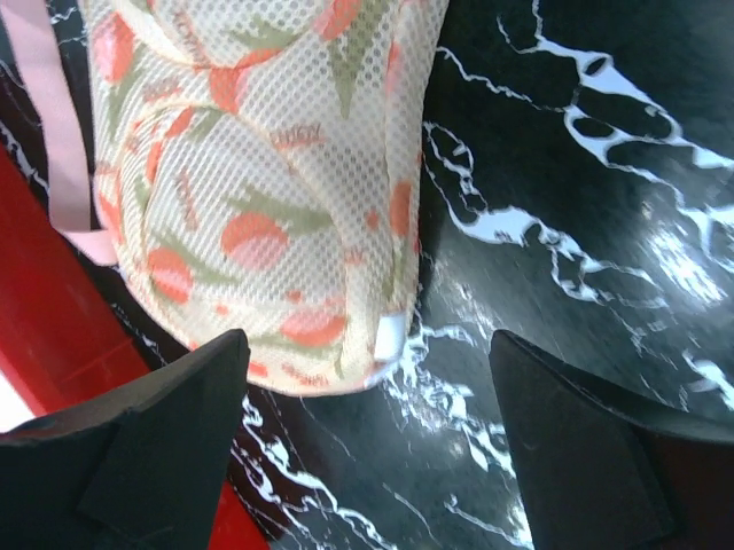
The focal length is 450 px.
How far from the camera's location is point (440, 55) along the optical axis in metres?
0.167

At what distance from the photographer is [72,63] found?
0.788 ft

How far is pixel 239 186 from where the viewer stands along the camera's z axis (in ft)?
0.559

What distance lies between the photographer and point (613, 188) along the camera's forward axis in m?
0.162

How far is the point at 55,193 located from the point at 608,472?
0.306 m

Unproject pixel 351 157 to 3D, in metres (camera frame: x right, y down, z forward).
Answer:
(-0.007, -0.043, 0.158)

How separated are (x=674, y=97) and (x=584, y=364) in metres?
0.108

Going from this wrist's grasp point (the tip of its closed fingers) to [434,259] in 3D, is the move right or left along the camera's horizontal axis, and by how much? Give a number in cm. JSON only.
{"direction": "right", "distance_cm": 3.0}

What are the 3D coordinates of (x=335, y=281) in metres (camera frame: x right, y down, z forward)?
(-0.014, 0.001, 0.176)

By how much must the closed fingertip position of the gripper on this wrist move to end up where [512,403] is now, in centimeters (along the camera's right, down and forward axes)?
(4.1, 1.6, -2.3)

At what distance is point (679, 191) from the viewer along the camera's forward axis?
15.4 centimetres

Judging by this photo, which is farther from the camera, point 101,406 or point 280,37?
point 280,37

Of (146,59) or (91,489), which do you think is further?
(146,59)

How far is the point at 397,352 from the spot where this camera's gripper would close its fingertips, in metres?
0.053

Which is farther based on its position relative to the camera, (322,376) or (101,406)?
(322,376)

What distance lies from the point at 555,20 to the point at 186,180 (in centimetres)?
14.6

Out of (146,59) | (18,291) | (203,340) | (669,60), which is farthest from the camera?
(18,291)

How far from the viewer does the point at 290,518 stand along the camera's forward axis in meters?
0.330

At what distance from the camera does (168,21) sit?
0.159 m

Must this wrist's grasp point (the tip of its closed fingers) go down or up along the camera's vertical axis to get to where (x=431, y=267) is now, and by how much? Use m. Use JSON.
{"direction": "up", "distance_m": 0.025}

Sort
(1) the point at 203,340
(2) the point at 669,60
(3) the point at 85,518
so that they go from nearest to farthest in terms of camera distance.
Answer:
(3) the point at 85,518
(2) the point at 669,60
(1) the point at 203,340

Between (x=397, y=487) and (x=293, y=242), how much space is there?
0.582 feet

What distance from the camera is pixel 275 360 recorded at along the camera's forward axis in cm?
21.2

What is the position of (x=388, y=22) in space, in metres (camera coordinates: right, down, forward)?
(0.005, -0.081, 0.139)

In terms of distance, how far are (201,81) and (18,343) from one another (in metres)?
0.187

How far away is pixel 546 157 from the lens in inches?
6.56

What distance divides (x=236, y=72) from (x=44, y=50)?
158 mm
